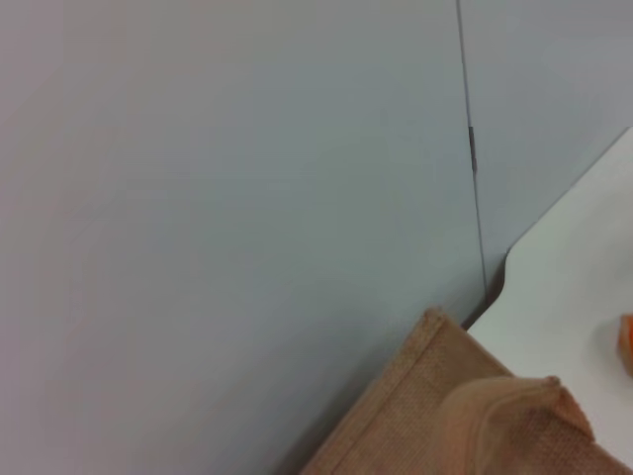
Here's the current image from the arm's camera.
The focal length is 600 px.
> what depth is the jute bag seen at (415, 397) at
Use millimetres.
~420 millimetres
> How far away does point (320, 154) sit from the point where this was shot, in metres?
~0.347 metres
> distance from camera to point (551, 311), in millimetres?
~476 millimetres
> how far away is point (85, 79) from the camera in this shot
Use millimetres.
~248 millimetres
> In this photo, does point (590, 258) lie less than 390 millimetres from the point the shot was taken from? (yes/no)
no
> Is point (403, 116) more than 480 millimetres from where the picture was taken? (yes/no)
no
